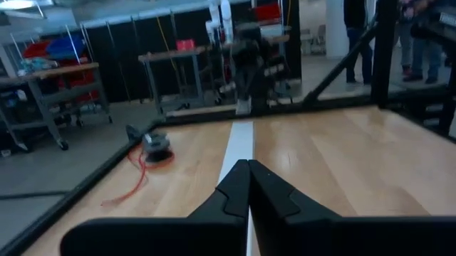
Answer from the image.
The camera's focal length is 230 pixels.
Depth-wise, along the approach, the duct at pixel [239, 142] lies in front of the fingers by 341 mm.
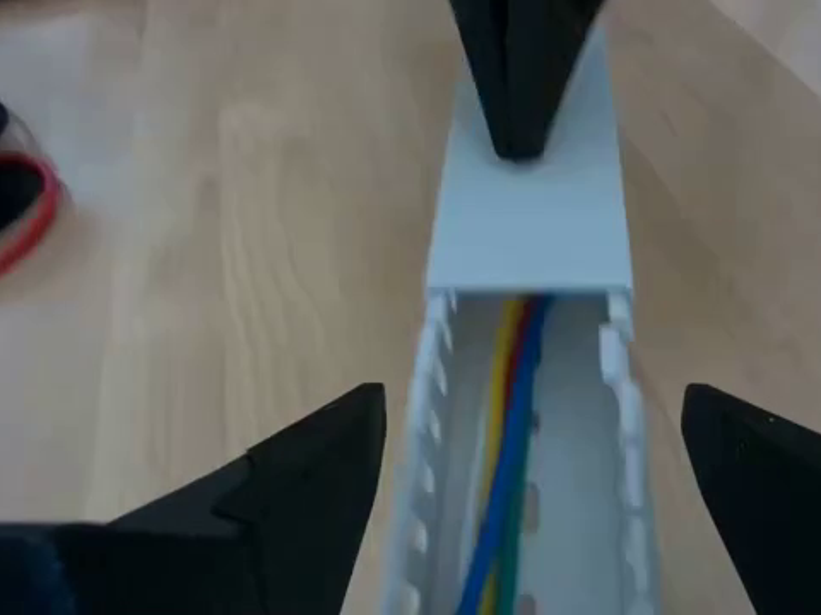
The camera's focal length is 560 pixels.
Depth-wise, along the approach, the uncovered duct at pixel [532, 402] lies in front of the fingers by 51 mm.
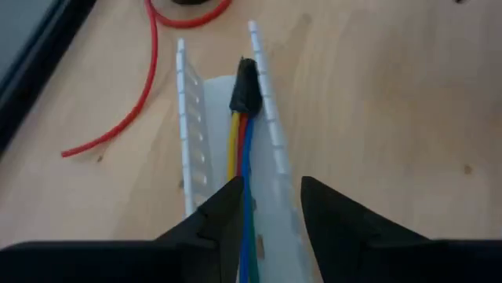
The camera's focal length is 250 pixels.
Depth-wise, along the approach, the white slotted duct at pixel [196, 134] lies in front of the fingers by 61 mm.
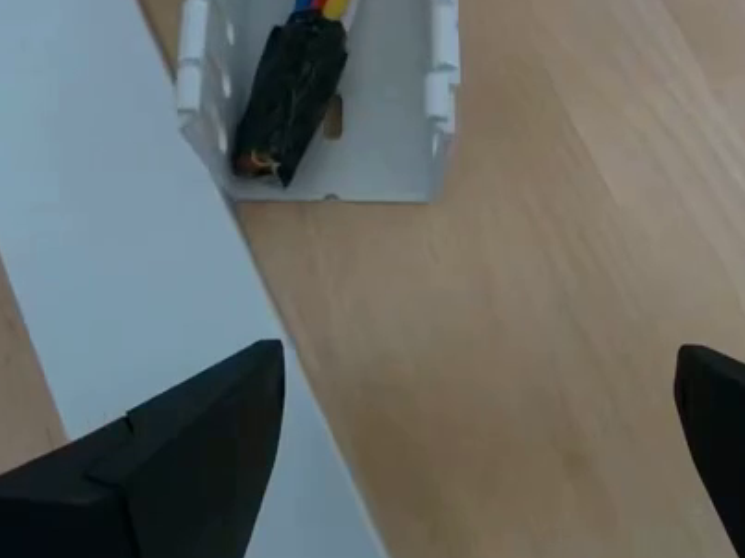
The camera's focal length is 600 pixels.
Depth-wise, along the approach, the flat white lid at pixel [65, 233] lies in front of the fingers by 56 mm.
